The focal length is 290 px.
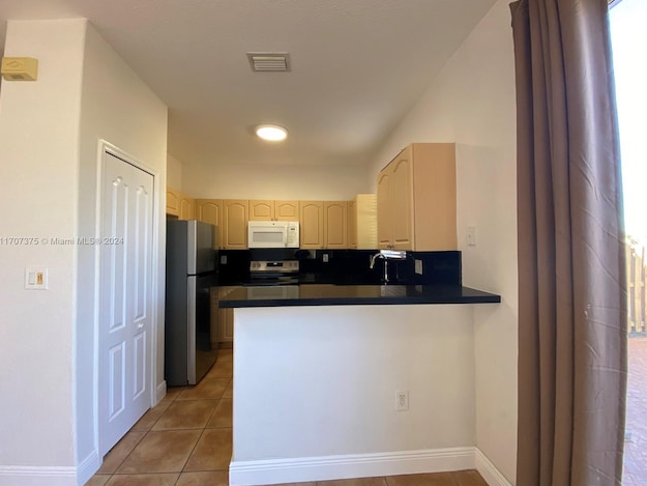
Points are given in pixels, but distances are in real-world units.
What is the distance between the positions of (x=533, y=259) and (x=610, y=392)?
0.45m

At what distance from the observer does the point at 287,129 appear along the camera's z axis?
2960mm

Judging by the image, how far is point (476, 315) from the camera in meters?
1.67

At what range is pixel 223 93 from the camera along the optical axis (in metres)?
2.27

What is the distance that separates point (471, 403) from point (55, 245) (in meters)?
2.43

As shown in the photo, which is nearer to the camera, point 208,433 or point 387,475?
point 387,475

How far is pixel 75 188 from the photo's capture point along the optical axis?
1.52 metres

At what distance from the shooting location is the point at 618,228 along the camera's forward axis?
89 cm

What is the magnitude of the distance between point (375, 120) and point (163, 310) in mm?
2554

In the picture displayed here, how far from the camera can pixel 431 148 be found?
1.81 meters

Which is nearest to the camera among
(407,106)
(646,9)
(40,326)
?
(646,9)

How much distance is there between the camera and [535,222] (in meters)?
1.10

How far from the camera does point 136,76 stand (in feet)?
6.71

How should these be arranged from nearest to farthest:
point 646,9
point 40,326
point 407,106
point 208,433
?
point 646,9 < point 40,326 < point 208,433 < point 407,106

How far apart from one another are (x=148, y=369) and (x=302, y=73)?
8.18 feet

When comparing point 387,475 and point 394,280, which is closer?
point 387,475

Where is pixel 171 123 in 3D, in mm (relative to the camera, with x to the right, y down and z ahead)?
(-1487, -1164, 2843)

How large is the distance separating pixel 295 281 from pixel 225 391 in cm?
158

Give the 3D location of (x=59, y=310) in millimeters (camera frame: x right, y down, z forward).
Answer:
(-1367, 348, 1509)

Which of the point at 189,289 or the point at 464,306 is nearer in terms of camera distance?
the point at 464,306

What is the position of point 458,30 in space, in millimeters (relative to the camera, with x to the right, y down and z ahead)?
(754, -1191, 1638)

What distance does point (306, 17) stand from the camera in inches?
60.4

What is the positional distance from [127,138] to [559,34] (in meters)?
2.34
